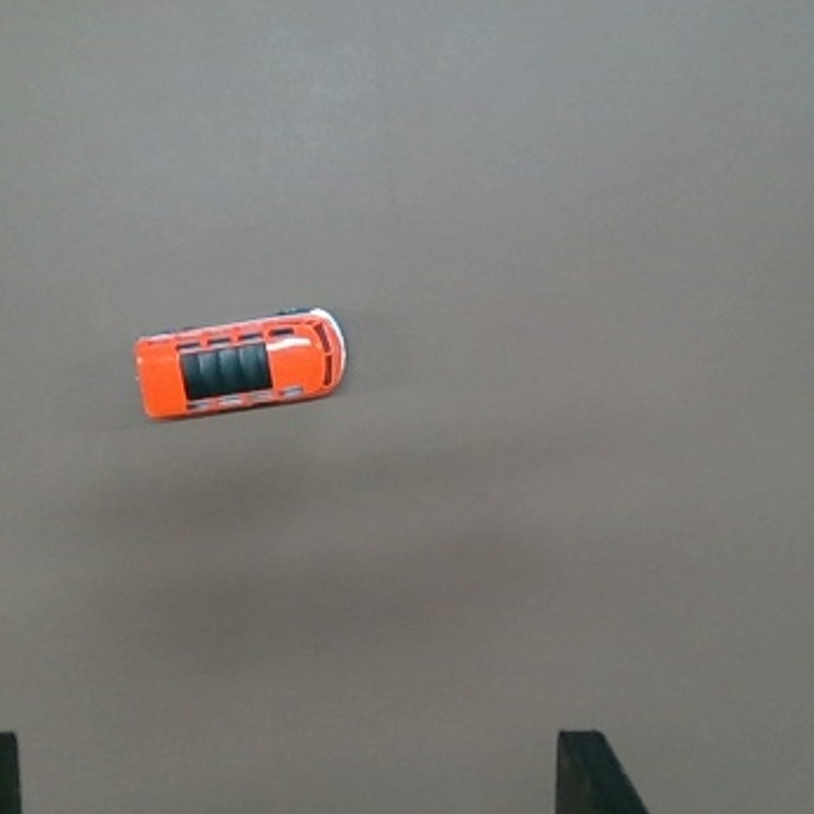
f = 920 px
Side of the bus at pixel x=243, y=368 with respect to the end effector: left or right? left
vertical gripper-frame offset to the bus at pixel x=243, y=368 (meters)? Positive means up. 0.050
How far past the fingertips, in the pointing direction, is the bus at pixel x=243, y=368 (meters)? 0.366
